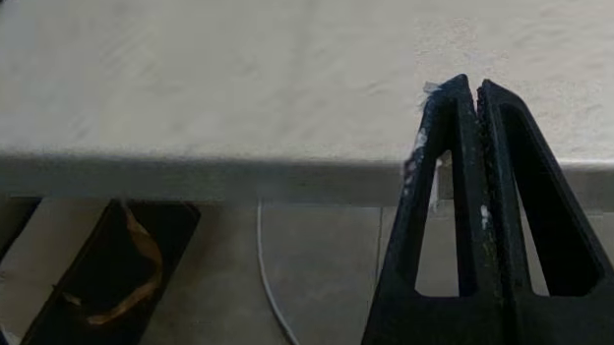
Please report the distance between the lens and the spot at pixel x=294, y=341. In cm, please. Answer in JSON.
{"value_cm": 109.0}
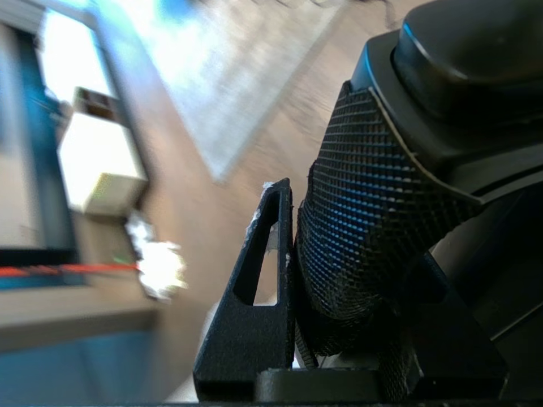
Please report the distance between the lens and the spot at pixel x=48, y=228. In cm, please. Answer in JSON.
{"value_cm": 237.2}
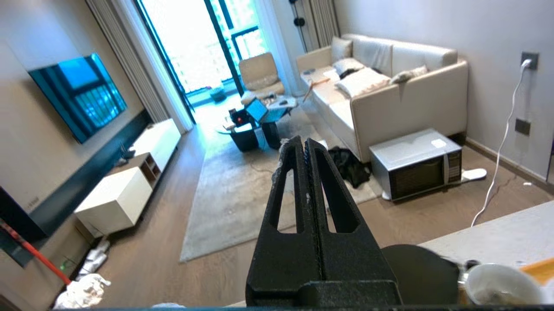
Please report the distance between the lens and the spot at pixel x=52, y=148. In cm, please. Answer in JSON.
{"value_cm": 239.1}
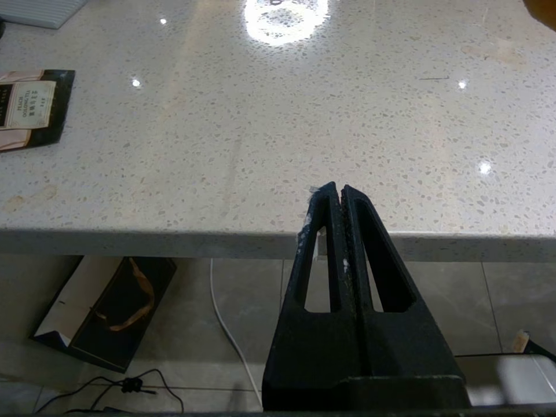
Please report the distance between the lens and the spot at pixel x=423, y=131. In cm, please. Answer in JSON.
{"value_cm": 27.7}
